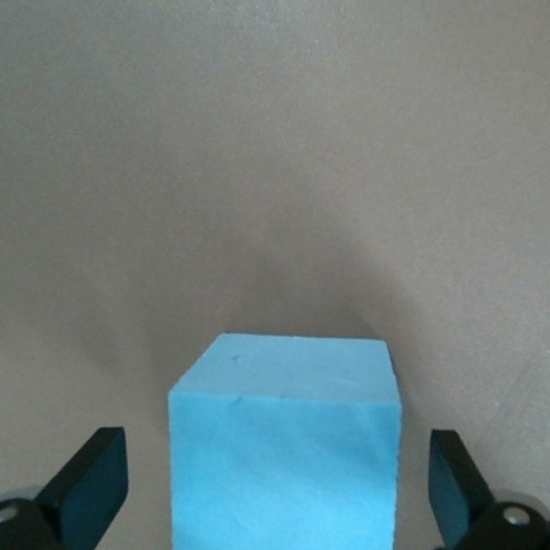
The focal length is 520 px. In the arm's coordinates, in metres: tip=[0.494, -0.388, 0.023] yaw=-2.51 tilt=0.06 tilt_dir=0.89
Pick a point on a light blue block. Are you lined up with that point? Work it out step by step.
Light blue block: pixel (286, 422)
Spot straight below the gripper: (278, 463)
Gap right in the picture ≈ 0.007 m
Gap up in the picture ≈ 0.025 m
Picture right, in the arm's axes = (cos(yaw), sin(yaw)) = (cos(-2.51), sin(-2.51)) = (-0.807, -0.590)
Picture up, in the arm's axes = (-sin(yaw), cos(yaw)) = (0.590, -0.807)
Move = gap right × picture right + gap up × picture up = 0.007 × (-0.807, -0.590) + 0.025 × (0.590, -0.807) = (0.009, -0.024) m
New position = tip + move = (0.494, -0.388) + (0.009, -0.024) = (0.503, -0.412) m
Distance to move = √(0.009² + (-0.024)²) = 0.026 m
Lined up (within 0.02 m)? 0.026 ≥ 0.02, so no
